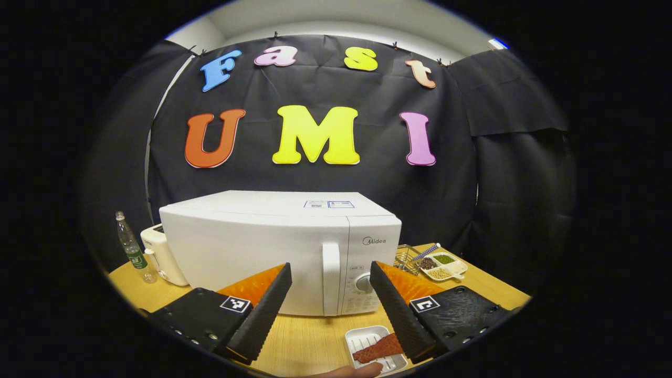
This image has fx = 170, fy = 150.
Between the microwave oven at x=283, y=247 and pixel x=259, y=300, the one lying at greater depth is the microwave oven at x=283, y=247.
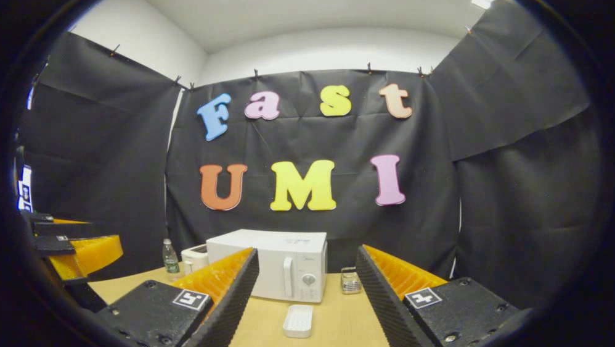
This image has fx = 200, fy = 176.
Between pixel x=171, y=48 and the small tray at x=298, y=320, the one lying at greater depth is pixel x=171, y=48.
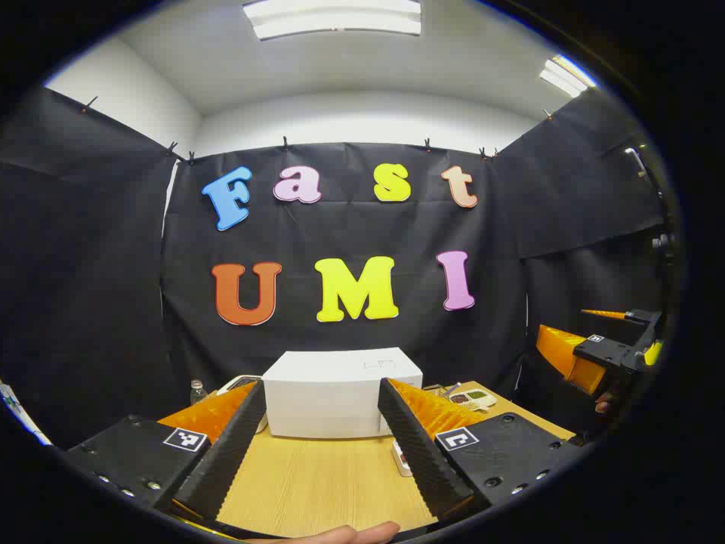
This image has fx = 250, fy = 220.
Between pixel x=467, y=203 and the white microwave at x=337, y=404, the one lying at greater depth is pixel x=467, y=203.
